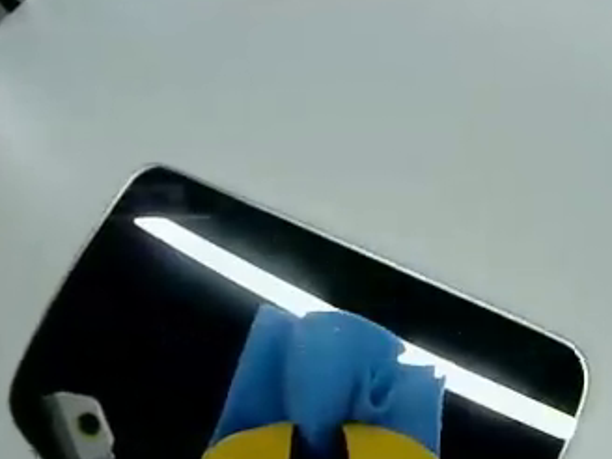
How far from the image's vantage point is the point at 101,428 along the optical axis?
0.14 m

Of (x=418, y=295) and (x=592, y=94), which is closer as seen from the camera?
(x=418, y=295)

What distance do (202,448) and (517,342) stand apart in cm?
12.6

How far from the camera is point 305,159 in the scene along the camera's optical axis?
0.19m

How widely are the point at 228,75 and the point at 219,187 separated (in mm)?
83

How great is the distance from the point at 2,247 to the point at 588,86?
1.261 feet

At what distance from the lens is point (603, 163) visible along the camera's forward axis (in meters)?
0.16

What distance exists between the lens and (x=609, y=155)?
16.1cm

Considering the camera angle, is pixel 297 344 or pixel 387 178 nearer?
pixel 297 344

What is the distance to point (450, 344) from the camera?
13.2 cm

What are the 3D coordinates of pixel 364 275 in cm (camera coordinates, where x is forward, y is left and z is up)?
(15.0, -2.3, -1.8)

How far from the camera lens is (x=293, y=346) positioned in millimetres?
115

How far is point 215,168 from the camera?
0.636 feet

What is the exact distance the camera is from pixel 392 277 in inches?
5.82

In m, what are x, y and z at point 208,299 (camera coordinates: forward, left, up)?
(0.157, 0.040, -0.029)

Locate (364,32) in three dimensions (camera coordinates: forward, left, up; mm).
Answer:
(224, -37, 124)

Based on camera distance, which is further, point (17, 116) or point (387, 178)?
point (17, 116)

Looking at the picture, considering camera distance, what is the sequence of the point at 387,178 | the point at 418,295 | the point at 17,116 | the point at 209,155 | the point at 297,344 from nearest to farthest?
1. the point at 297,344
2. the point at 418,295
3. the point at 387,178
4. the point at 209,155
5. the point at 17,116

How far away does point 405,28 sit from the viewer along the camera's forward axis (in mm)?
221

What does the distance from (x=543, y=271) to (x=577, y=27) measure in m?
0.20

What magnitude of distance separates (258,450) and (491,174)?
0.15 m

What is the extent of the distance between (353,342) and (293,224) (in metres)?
0.07

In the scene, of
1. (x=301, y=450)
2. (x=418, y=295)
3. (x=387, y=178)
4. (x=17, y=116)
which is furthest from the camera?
(x=17, y=116)
